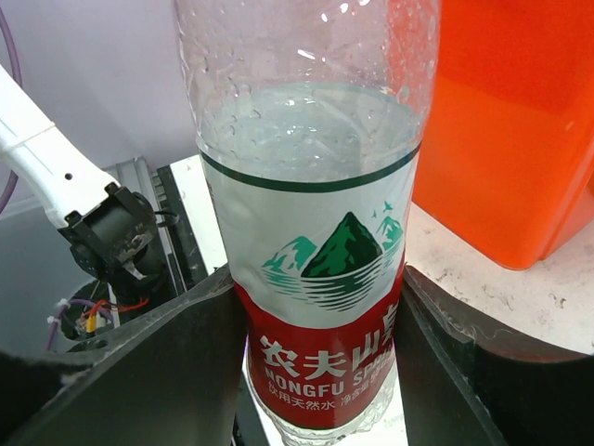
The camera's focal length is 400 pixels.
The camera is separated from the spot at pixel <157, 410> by 2.7 inches.
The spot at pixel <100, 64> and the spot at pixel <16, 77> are 4.2 inches apart.
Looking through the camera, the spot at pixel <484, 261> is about 19.1 inches away.
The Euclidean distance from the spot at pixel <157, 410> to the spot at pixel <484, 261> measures 19.3 inches.
